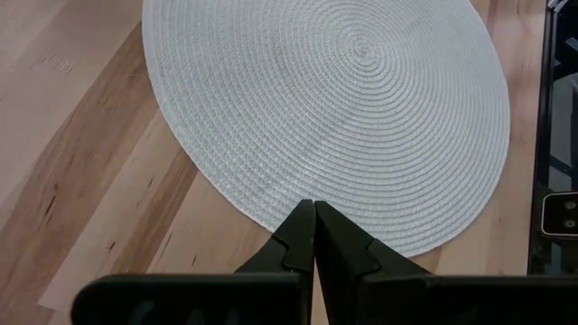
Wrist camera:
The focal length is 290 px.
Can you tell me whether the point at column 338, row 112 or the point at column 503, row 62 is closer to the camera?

The point at column 338, row 112, it seems.

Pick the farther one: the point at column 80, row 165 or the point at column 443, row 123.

It would be the point at column 443, row 123.

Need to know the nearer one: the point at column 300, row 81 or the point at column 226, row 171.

the point at column 226, row 171

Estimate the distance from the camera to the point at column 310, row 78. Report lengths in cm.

It's 25.2 cm away.

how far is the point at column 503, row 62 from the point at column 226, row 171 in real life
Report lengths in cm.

Best guess: 36.1 cm.

